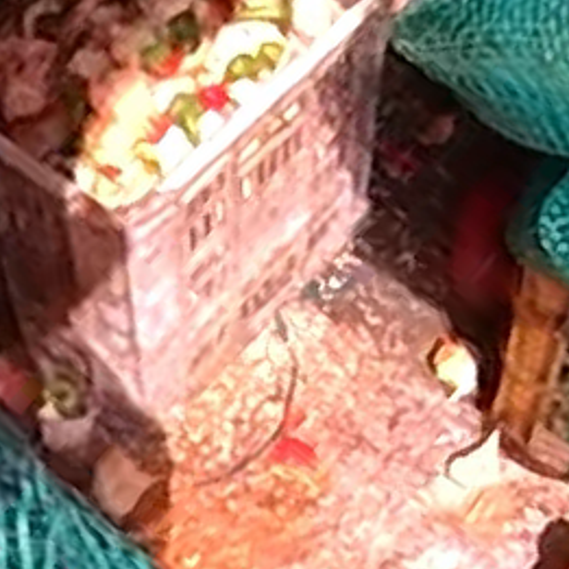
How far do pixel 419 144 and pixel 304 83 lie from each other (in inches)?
13.03

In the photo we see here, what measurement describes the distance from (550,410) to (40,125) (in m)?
0.48

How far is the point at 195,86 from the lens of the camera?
1.05 metres

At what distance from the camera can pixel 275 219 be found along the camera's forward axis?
1112 millimetres

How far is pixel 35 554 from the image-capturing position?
1.041 feet

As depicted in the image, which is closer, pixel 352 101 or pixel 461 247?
pixel 352 101

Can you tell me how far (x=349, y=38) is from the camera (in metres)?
1.04

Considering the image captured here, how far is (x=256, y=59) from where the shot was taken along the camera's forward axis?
108.6cm

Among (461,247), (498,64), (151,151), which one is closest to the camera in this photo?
(498,64)

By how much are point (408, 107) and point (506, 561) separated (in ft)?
1.60

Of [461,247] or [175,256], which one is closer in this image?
[175,256]

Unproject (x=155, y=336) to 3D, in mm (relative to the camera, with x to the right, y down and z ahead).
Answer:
(-99, 40, 1040)

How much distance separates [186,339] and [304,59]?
9.57 inches

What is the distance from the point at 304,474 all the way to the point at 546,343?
9.13 inches

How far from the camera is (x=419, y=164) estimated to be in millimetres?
1339

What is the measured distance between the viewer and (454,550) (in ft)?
3.55

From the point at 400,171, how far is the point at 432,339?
0.735ft

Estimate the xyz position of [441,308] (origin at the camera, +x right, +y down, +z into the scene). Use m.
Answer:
(0.142, 0.021, 1.224)

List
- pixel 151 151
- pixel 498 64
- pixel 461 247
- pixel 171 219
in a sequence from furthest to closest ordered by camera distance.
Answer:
pixel 461 247 > pixel 151 151 > pixel 171 219 > pixel 498 64

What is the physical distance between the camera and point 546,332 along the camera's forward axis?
1.01 meters

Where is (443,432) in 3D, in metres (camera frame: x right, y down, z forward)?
(0.133, 0.124, 1.140)

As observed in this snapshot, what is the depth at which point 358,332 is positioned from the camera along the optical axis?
1.21m

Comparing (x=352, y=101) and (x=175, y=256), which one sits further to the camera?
(x=352, y=101)
